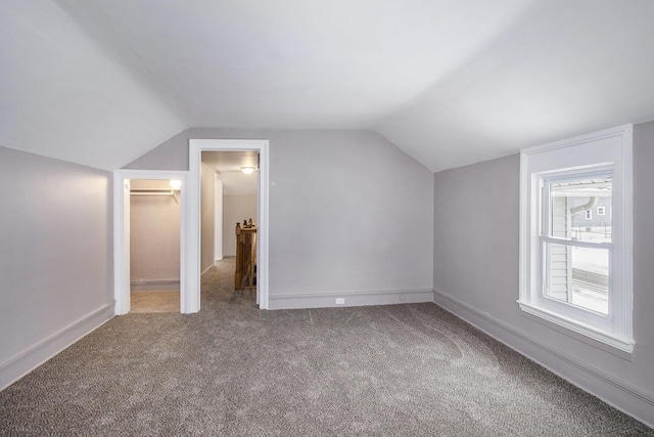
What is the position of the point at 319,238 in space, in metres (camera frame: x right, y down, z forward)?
(-0.10, 0.27, 4.11)

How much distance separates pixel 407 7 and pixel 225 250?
25.0ft

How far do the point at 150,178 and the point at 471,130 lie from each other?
3649 millimetres

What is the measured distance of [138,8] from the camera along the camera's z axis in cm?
165

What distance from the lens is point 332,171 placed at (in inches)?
163

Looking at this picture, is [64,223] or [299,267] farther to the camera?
[299,267]

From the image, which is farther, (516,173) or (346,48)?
(516,173)

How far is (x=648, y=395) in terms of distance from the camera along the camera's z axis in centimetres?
188

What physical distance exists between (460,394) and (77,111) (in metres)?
3.48

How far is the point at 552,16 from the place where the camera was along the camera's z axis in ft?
5.07

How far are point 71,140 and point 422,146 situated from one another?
3557mm

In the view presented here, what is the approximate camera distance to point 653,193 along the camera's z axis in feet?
6.10

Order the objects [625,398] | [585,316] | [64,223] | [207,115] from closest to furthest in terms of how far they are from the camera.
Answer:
[625,398]
[585,316]
[64,223]
[207,115]

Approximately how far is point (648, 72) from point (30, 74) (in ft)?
11.1

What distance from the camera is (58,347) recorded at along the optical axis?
2.81 meters

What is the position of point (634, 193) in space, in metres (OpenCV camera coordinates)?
(1.92, -0.15, 1.95)

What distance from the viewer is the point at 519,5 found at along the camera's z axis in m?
1.54

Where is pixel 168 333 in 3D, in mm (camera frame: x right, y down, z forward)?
(-1671, 1203, 3283)

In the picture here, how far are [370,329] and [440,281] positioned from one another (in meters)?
1.36

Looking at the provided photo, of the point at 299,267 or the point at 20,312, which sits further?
the point at 299,267

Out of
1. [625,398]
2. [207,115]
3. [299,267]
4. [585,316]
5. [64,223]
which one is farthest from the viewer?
[299,267]

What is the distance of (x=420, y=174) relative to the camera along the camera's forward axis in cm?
433

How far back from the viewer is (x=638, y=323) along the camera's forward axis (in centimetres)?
195
